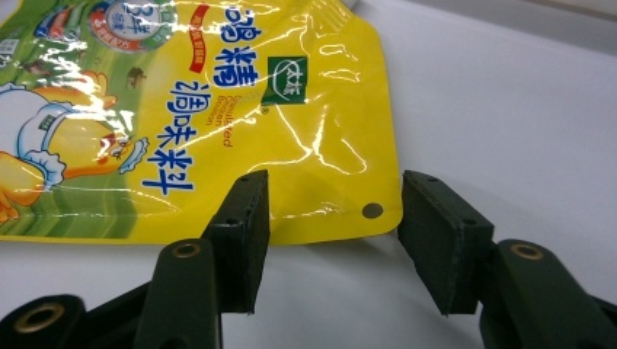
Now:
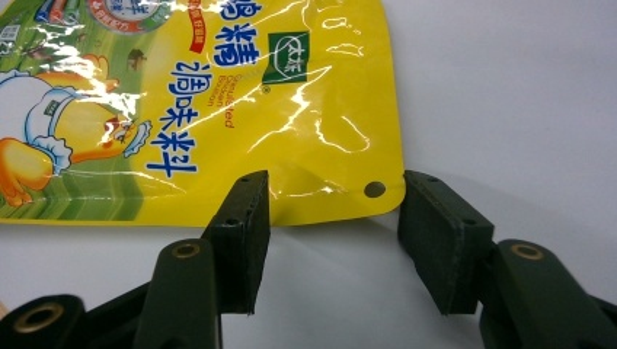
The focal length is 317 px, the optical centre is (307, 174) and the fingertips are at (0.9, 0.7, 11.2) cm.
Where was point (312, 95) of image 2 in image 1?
[311, 117]
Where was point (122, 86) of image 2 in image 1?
[121, 103]
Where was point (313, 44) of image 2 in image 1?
[311, 68]
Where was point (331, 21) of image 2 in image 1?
[328, 47]
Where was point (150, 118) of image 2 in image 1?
[147, 135]
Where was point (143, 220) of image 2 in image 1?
[136, 238]
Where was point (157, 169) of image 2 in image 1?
[153, 186]
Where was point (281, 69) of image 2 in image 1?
[280, 91]
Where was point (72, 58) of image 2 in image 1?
[71, 74]
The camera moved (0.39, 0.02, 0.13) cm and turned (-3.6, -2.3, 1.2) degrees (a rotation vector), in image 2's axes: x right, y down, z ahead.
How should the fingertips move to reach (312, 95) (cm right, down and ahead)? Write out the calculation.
Match in image 1: (311, 117)
Lens distortion: small
Corrected for the turn = (311, 117) rotated by (3.6, 2.3, -1.2) degrees = (322, 96)
Shift in x = 322 − 312 = 10 px
Pixels from centre = 322 − 307 = 15 px
Depth = (focal length × move right − pixels from centre × move ahead) / shift = (317 × 0.39 − 15 × 0.13) / 10 = (123.63 − 1.95) / 10 = 121.68 / 10 = 12.2 cm
Right of the camera = (x − centre x) × depth / focal length = (312 − 307) × 12.2 / 317 = 0.2 cm
Down from the camera = (y − centre y) × depth / focal length = (95 − 174) × 12.2 / 317 = -3.0 cm
From the fingertips = (right, down, depth) − fingertips = (0.2, -3.0, 12.2) − (0.9, 0.7, 11.2) = (-0.7, -3.7, 1.0) cm
Would closing now pinch that exact spot? no
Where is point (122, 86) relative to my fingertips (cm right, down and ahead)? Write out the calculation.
Match in image 1: (121, 103)
Lens distortion: small
Corrected for the turn = (121, 103) rotated by (3.6, 2.3, -1.2) degrees = (133, 87)
Shift in x = 133 − 122 = 11 px
Pixels from centre = 133 − 307 = -174 px
Depth = (focal length × move right − pixels from centre × move ahead) / shift = (317 × 0.39 − (-174) × 0.13) / 11 = (123.63 − (-22.62)) / 11 = 146.25 / 11 = 13.3 cm
Right of the camera = (x − centre x) × depth / focal length = (122 − 307) × 13.3 / 317 = -7.8 cm
Down from the camera = (y − centre y) × depth / focal length = (86 − 174) × 13.3 / 317 = -3.7 cm
From the fingertips = (right, down, depth) − fingertips = (-7.8, -3.7, 13.3) − (0.9, 0.7, 11.2) = (-8.7, -4.4, 2.1) cm
Would closing now pinch that exact spot? no
